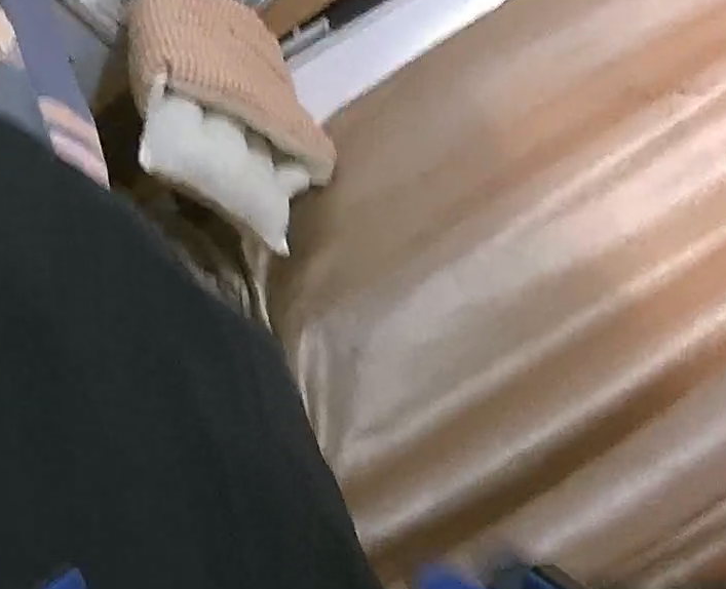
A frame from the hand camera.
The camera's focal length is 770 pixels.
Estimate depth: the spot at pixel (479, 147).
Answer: Approximately 129.4 cm.
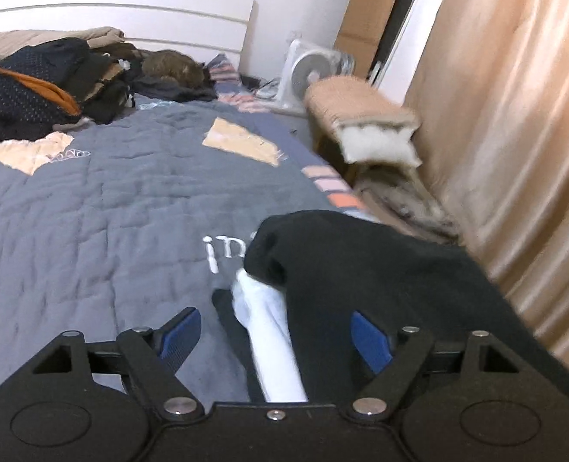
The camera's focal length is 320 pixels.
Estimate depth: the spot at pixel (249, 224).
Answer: Approximately 46.1 cm.
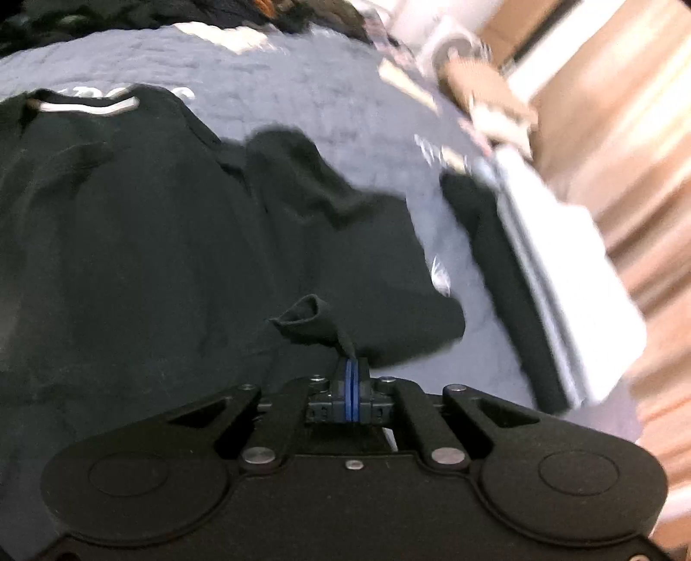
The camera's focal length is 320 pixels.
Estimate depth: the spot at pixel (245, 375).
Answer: Approximately 16.7 cm.
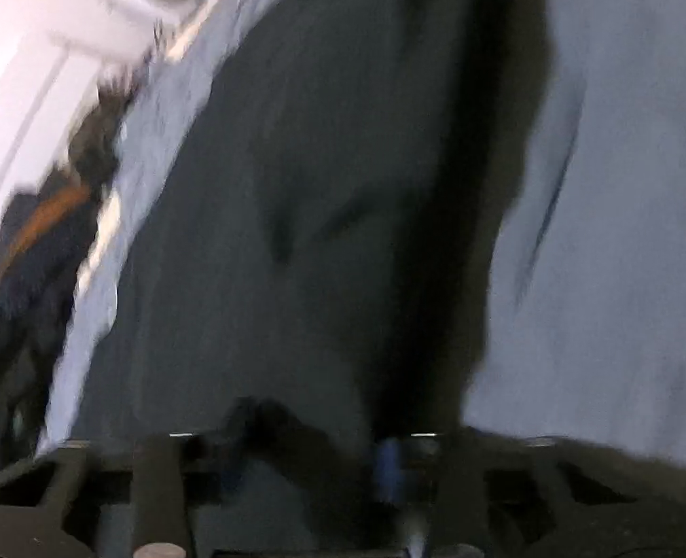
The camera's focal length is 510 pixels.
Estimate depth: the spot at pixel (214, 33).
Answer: Approximately 63.1 cm.
